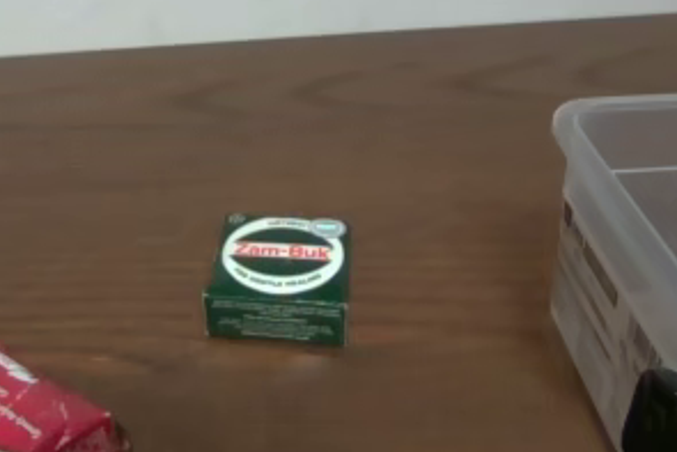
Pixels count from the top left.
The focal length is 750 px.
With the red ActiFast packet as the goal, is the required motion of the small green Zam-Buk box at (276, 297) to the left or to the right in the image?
left

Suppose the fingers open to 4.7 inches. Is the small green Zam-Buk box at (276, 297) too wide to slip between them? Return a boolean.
False

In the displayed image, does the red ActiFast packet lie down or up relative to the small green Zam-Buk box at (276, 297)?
down

